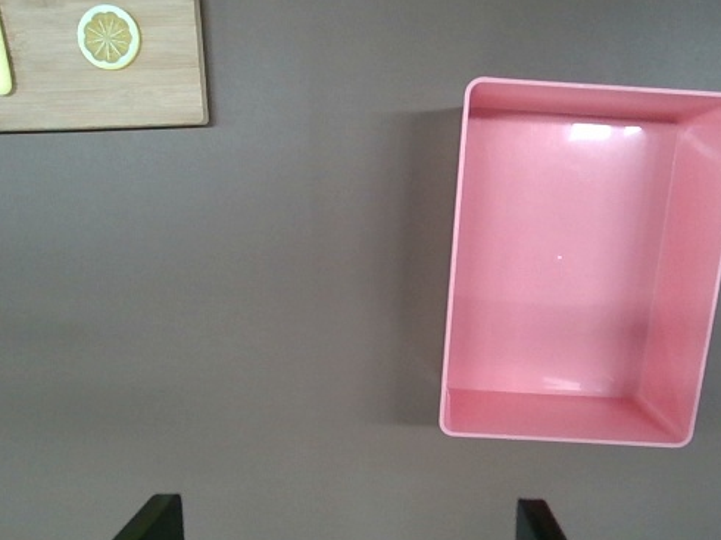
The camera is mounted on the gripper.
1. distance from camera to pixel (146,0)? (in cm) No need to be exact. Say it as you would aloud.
Fifty-seven centimetres.
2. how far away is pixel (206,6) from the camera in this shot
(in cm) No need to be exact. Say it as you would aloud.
Fifty-eight centimetres.
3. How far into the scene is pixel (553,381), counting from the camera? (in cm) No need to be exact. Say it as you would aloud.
Sixty-one centimetres.
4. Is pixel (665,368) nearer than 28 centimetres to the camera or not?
No.
